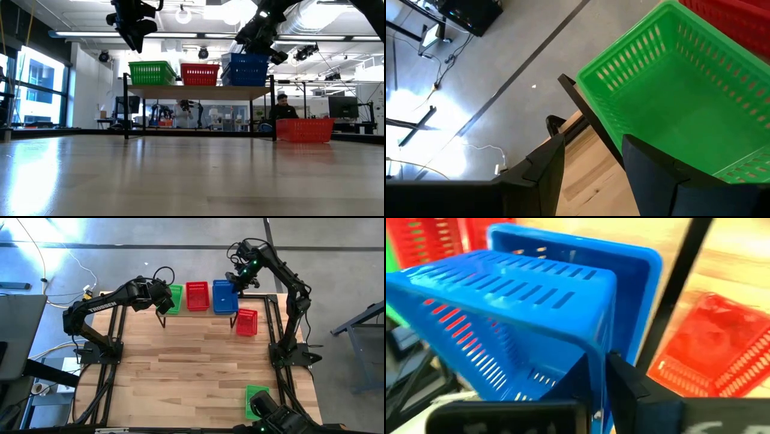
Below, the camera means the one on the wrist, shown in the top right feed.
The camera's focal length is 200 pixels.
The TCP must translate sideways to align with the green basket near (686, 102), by 4 inches to the right.
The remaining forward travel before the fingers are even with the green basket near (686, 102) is 3 inches.
